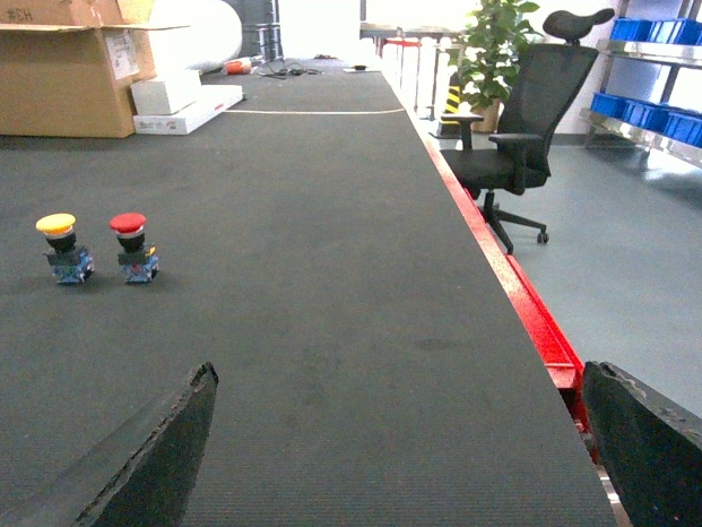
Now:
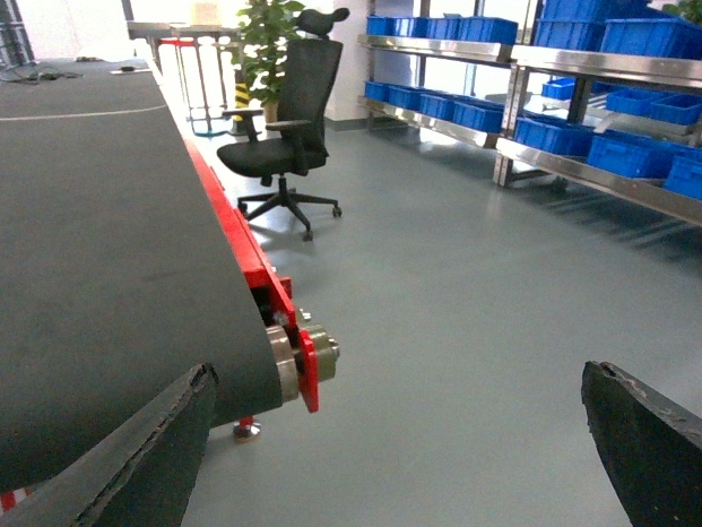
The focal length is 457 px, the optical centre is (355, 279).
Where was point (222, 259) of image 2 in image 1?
[510, 334]
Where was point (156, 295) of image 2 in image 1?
[437, 375]
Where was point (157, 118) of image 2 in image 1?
[396, 122]
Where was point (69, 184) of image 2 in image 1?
[321, 192]
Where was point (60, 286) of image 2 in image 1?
[325, 331]
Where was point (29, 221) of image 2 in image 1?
[288, 232]
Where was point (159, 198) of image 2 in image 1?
[415, 225]
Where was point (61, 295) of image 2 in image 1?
[327, 346]
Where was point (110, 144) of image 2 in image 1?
[355, 148]
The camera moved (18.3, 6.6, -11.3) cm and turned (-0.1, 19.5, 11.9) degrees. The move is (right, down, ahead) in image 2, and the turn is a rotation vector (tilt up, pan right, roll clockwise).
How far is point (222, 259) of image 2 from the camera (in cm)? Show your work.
In image 1: (510, 334)
Lens distortion: small
With the camera's turn undone = (510, 334) rotated by (0.1, -19.5, -11.9) degrees = (357, 314)
Disparity in x = 357 - 222 = 135 px
Pixels from centre = 357 - 355 = 2 px
Depth = (focal length × move right - pixels from centre × move ahead) / disparity = (457 × 18.3 - 2 × (-11.3)) / 135 = (8363.1 - (-22.6)) / 135 = 8385.7 / 135 = 62.1 cm
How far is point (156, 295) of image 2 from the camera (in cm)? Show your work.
In image 1: (437, 375)
Lens distortion: small
With the camera's turn undone = (437, 375) rotated by (0.1, -19.5, -11.9) degrees = (299, 371)
Disparity in x = 299 - 156 = 143 px
Pixels from centre = 299 - 355 = -56 px
Depth = (focal length × move right - pixels from centre × move ahead) / disparity = (457 × 18.3 - (-56) × (-11.3)) / 143 = (8363.1 - 632.8) / 143 = 7730.3 / 143 = 54.1 cm
